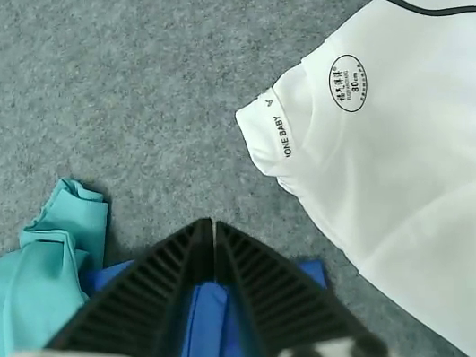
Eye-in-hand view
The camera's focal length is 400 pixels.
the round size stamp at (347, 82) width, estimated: 0.8in.
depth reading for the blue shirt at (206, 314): 9.1in.
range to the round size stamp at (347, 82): 8.9in.
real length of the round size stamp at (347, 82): 1.3in.
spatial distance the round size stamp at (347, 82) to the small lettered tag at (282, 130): 1.8in.
